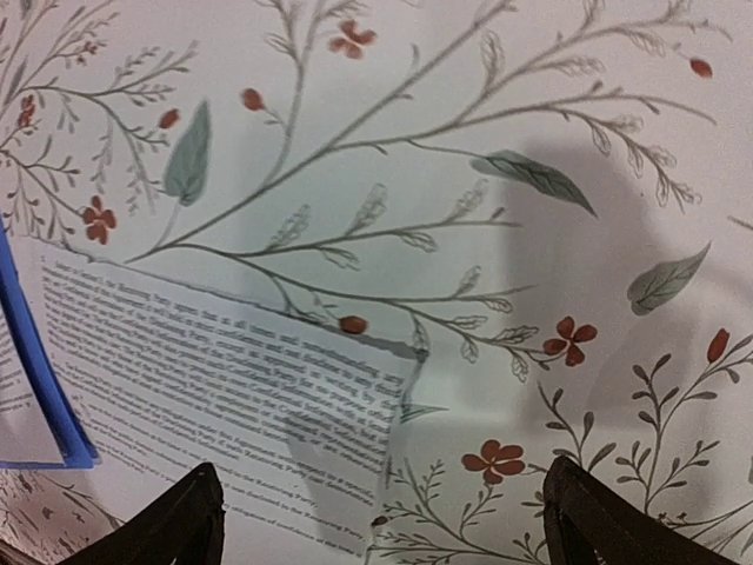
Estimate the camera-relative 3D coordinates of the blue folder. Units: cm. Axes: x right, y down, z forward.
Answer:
(-15.4, 8.6, 15.2)
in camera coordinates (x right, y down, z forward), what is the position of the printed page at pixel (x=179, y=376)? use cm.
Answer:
(-7.2, 3.4, 13.0)
